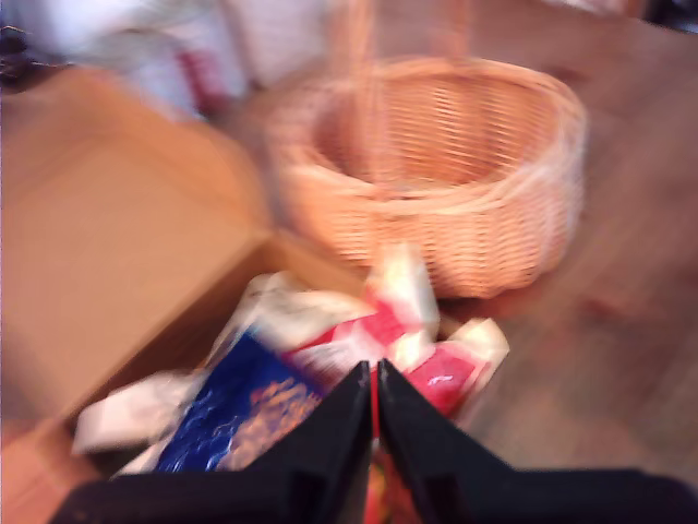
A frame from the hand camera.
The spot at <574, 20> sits 0.662 m from the camera.
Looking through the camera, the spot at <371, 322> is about 0.297 m away.
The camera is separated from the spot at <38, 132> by 0.456 m.
